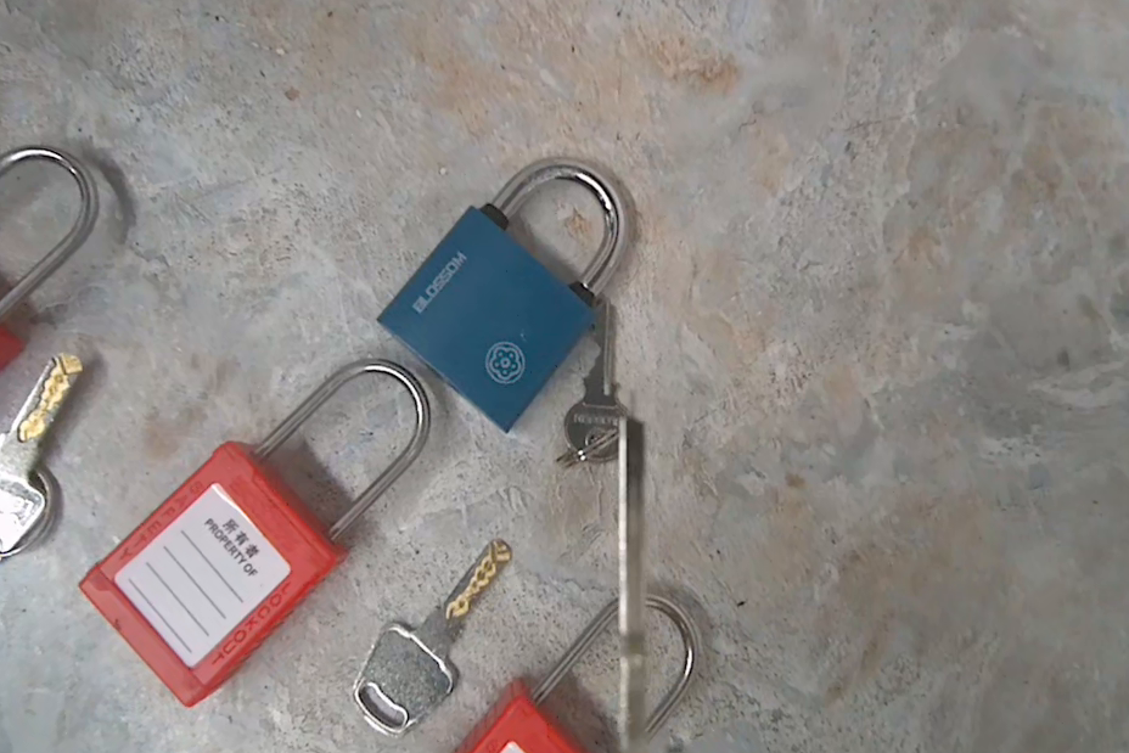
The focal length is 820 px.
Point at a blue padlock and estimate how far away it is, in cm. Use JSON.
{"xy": [492, 316], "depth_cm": 21.5}
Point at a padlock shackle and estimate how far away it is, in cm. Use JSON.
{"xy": [21, 155], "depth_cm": 21.1}
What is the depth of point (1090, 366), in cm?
25.3
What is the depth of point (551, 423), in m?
0.229
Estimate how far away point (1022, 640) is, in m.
0.238
